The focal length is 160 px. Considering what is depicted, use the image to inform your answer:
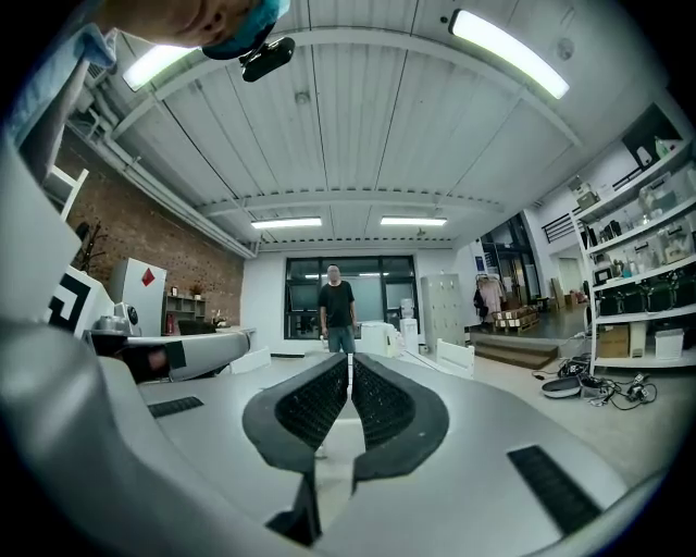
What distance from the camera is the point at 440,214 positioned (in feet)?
9.945

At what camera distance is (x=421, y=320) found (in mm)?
3904

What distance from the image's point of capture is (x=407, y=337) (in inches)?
131.37

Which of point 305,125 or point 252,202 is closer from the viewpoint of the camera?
point 305,125

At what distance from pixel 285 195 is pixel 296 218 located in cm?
39.7

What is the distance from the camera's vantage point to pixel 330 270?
96.55 inches

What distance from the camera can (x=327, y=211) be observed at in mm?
2938

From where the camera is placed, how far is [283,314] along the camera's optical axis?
3.954 metres

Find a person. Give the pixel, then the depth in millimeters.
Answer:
[338, 306], 2288 millimeters

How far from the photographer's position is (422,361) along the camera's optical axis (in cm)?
87.6

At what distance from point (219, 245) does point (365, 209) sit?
128.00 inches

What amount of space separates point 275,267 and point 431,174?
13.034 feet

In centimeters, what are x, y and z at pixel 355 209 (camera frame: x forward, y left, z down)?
(290.9, -8.4, -117.9)

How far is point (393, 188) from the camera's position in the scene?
2356mm

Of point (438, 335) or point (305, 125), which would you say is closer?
point (305, 125)

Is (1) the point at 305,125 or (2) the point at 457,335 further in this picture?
(2) the point at 457,335

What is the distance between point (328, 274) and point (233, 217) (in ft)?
7.545

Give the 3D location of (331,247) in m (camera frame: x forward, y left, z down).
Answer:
(4.179, 0.498, -0.669)
